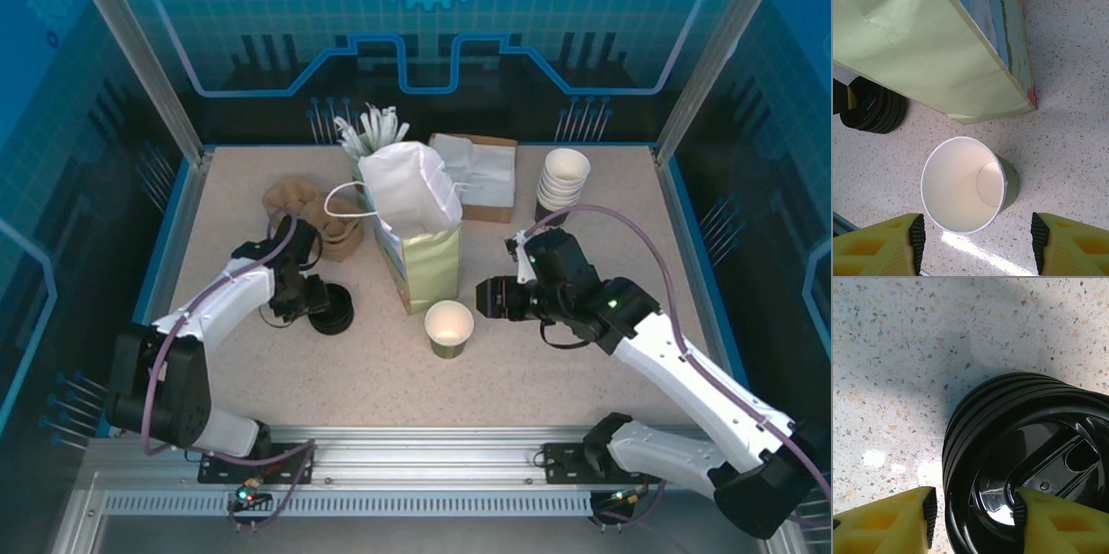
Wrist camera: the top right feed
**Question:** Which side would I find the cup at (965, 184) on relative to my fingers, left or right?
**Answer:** left

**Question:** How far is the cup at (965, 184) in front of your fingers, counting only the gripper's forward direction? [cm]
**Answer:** approximately 16.6 cm

